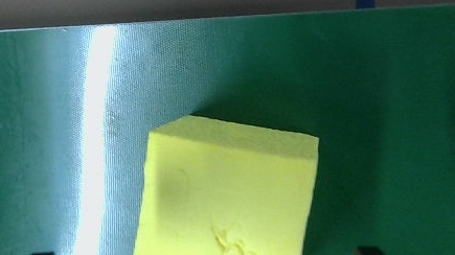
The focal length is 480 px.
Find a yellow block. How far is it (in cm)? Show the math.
Pixel: (227, 195)
Endpoints: (141, 211), (304, 236)
Apparent size = sqrt((304 - 141)^2 + (236 - 211)^2) = 165 px
True size ≈ 5.5 cm
Distance from the camera = focal length * true size / apparent size = 480 * 5.5 / 165 = 16.0 cm
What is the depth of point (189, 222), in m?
0.167
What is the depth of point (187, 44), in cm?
22.4
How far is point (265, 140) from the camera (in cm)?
18.6
